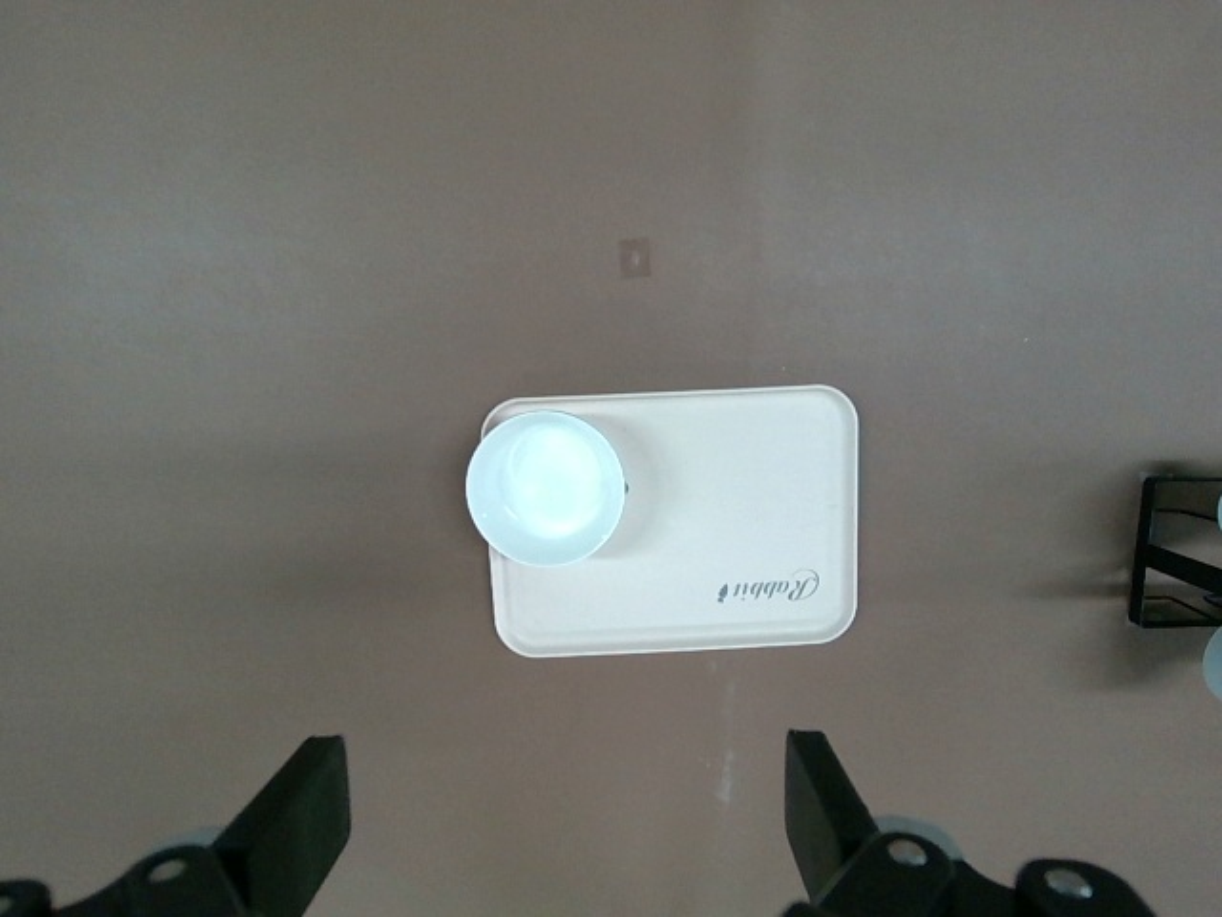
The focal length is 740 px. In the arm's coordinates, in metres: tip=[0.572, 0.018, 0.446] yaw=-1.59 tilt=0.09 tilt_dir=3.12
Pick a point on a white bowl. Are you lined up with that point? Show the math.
White bowl: pixel (545, 476)
Where the gripper would land: (603, 454)
Error right in the image ≈ -0.048 m
Error up in the image ≈ -0.021 m
Image right, in the arm's axes = (cos(yaw), sin(yaw)) = (cos(-1.59), sin(-1.59)) = (-0.019, -1.000)
Image up, in the arm's axes = (-sin(yaw), cos(yaw)) = (1.000, -0.019)
Move = error right × image right + error up × image up = -0.048 × (-0.019, -1.000) + (-0.021) × (1.000, -0.019) = (-0.020, 0.048) m
Goal = tip + move = (0.572, 0.018) + (-0.020, 0.048) = (0.552, 0.066) m
Distance to move = √((-0.020)² + 0.048²) = 0.052 m
Lined up (within 0.02 m)? 0.052 ≥ 0.02, so no
